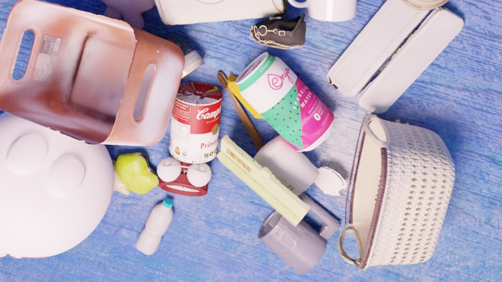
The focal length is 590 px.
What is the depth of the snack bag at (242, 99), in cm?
102.9
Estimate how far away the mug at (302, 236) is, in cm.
110.7
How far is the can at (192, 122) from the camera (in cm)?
103.5
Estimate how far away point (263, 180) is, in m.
1.006
